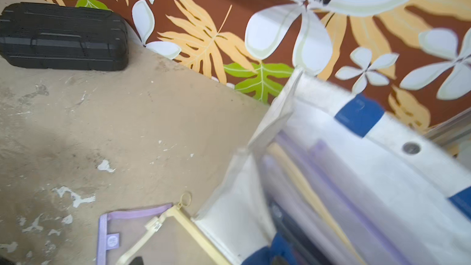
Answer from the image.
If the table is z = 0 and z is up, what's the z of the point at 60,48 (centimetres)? 5.6
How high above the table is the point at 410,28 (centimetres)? 23.7
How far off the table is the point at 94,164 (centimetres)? 0.0
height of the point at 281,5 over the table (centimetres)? 19.5
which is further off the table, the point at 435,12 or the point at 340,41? point at 435,12
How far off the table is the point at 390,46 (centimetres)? 20.4
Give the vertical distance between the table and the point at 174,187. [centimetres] 0.0
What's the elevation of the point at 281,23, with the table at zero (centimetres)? 16.8
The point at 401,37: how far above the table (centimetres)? 22.2
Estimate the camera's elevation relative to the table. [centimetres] 36.4
